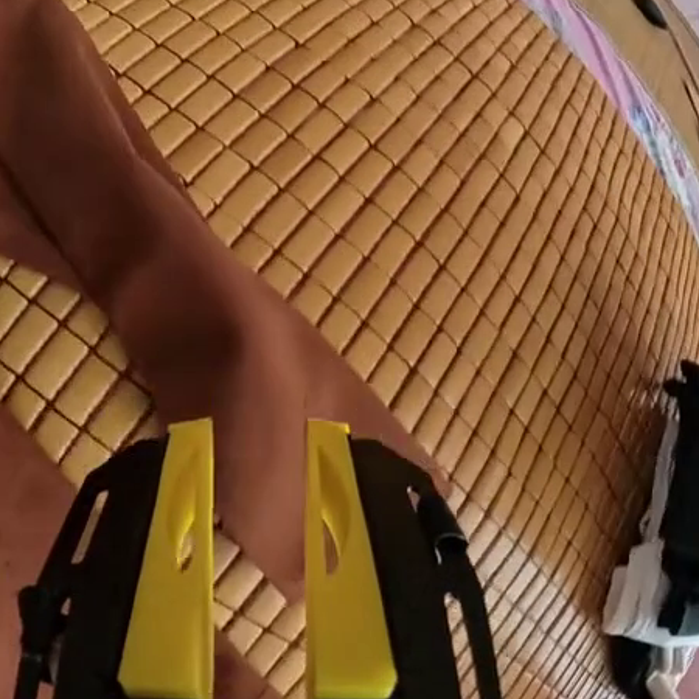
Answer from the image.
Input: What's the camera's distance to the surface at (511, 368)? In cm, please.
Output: The depth is 33 cm.
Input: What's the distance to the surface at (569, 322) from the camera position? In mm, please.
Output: The depth is 361 mm.
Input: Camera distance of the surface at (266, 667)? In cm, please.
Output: About 22 cm.
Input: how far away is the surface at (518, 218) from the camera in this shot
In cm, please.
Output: The depth is 35 cm.
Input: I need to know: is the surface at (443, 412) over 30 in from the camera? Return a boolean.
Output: False
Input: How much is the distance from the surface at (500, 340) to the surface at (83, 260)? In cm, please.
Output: That's roughly 28 cm.
